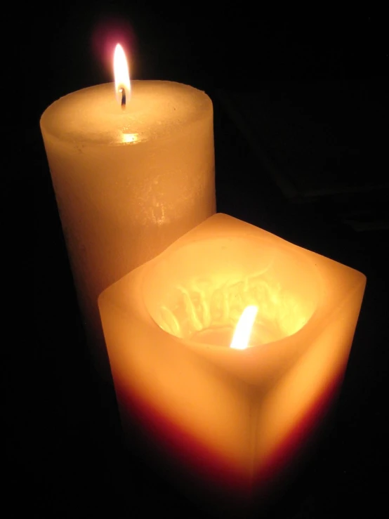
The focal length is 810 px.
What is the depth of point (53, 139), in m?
0.34
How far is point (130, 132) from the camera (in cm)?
33.9
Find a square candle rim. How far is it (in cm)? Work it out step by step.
Pixel: (237, 354)
Edges: (107, 288), (361, 297)
Size in the image = √((361 − 107)² + (297 − 288)²) = 254 px
Actual size ≈ 9.9 cm
Distance = focal length × actual size ÷ size in the image = 810 × 9.9 ÷ 254 = 31.6 cm
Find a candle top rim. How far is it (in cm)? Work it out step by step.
Pixel: (130, 122)
Edges: (41, 123), (211, 104)
Size in the image = √((211 − 41)² + (123 − 104)²) = 171 px
Actual size ≈ 7.5 cm
Distance = focal length × actual size ÷ size in the image = 810 × 7.5 ÷ 171 = 35.5 cm
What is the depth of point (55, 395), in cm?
38.5
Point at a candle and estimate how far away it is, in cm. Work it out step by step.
Pixel: (128, 175)
Edges: (97, 358), (153, 83)
Size in the image = √((153 − 97)² + (358 − 83)²) = 281 px
Actual size ≈ 12.1 cm
Distance = focal length × actual size ÷ size in the image = 810 × 12.1 ÷ 281 = 34.9 cm
